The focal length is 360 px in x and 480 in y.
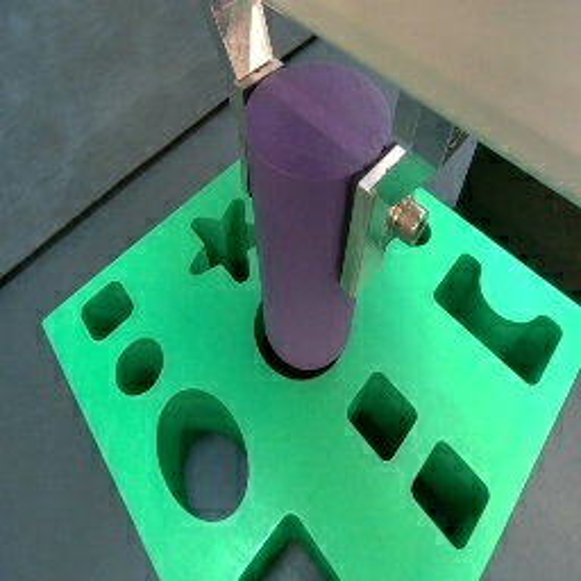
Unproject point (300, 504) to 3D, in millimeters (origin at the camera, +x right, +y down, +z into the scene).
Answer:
(8, 72, 161)

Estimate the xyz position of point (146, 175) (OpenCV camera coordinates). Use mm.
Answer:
(-134, -85, 344)

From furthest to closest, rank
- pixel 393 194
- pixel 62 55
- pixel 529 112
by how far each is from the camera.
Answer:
pixel 62 55
pixel 393 194
pixel 529 112

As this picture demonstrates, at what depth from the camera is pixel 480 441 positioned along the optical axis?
0.170 m

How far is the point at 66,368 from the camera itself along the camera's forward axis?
0.197 metres

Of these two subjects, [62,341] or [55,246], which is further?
[55,246]

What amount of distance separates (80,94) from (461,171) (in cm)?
35.1

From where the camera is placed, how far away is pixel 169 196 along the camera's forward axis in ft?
1.083

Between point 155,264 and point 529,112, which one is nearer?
point 529,112

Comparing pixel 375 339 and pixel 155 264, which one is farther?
pixel 155 264

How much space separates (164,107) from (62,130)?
0.307 feet

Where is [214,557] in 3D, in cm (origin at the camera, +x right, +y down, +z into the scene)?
(-3.0, 8.6, 15.2)

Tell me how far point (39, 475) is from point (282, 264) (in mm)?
197

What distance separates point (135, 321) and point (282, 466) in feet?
0.355

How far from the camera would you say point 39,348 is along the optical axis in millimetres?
262

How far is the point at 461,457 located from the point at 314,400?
0.072 metres

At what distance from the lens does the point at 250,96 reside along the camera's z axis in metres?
0.129

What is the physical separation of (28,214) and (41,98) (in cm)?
7.5

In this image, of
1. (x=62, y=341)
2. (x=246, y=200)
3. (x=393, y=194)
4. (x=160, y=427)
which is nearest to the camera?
(x=393, y=194)

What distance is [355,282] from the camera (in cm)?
13.1

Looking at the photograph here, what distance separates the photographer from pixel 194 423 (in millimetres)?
211

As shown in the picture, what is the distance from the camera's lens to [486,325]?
210 mm

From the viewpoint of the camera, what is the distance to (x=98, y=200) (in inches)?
13.05
